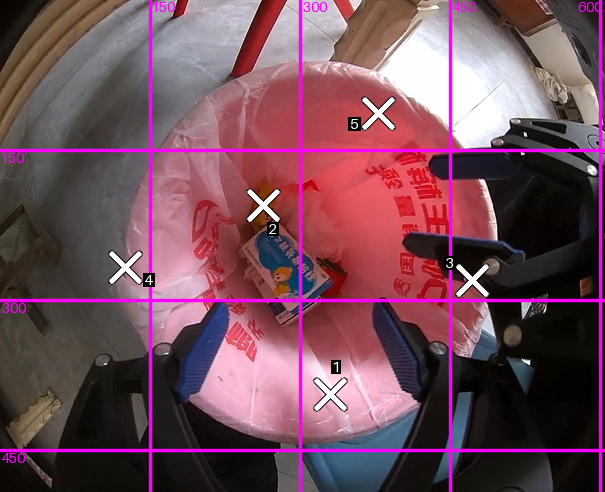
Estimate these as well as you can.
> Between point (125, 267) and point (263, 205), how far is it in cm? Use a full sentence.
Point (263, 205) and point (125, 267) are 19.9cm apart.
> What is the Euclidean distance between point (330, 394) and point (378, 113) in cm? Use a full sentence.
The distance from point (330, 394) to point (378, 113) is 21.9cm.
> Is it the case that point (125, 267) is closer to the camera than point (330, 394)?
Yes
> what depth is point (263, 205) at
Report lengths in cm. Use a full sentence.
Measured from the camera, point (263, 205) is 27.7cm away.
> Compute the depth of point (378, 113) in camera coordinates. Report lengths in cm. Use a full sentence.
The z-distance from the camera to point (378, 113) is 14.3cm.
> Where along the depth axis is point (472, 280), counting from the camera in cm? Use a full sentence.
From the lens, point (472, 280) is about 7.6cm away.
